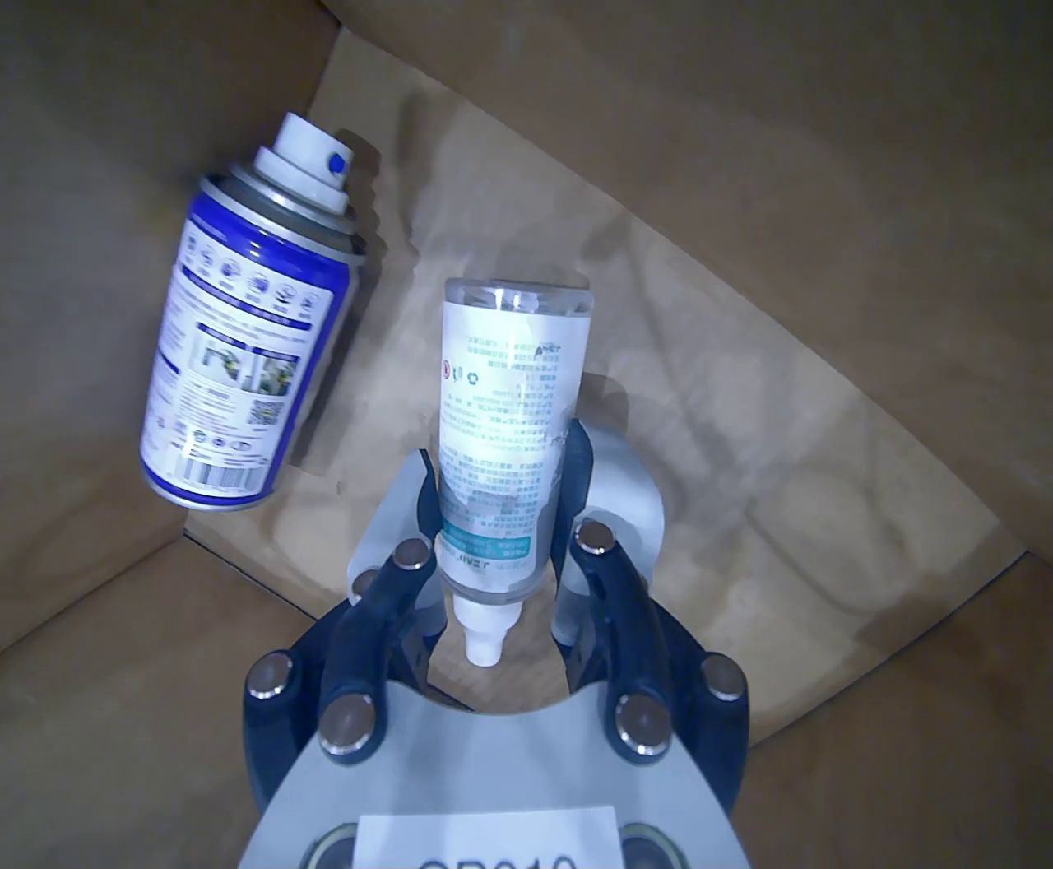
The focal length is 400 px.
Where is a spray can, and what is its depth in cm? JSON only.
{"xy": [513, 342], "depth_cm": 10.3}
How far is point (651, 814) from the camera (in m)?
0.052
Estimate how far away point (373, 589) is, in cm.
7.8
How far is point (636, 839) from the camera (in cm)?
5.1
